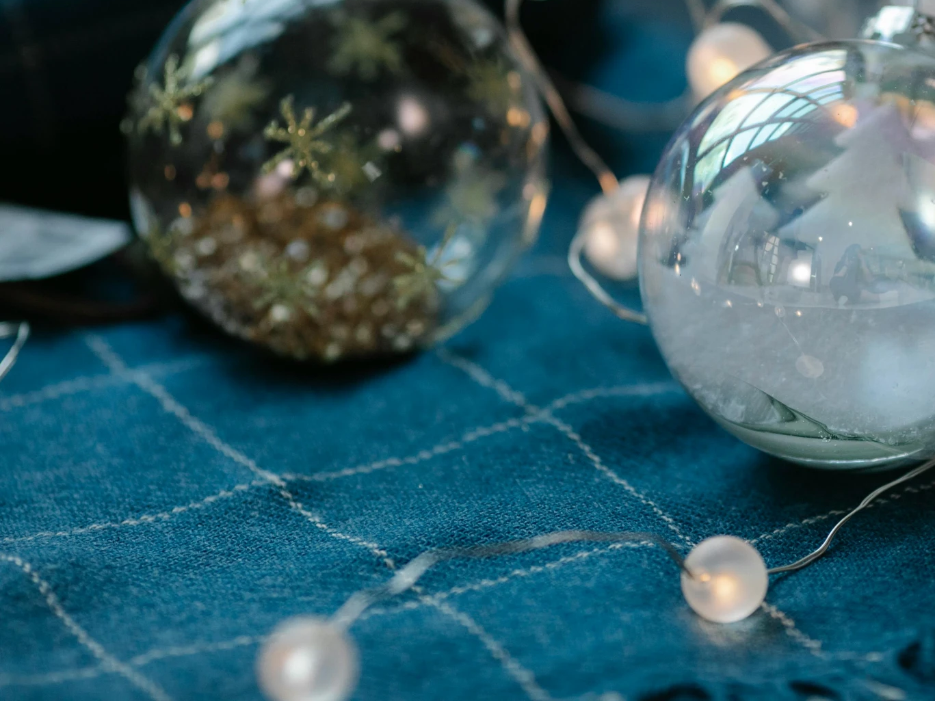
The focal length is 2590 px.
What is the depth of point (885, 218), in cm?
41.8
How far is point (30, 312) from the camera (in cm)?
50.9
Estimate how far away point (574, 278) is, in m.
0.531
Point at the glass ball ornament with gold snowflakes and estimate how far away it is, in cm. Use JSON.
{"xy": [336, 155], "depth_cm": 47.1}
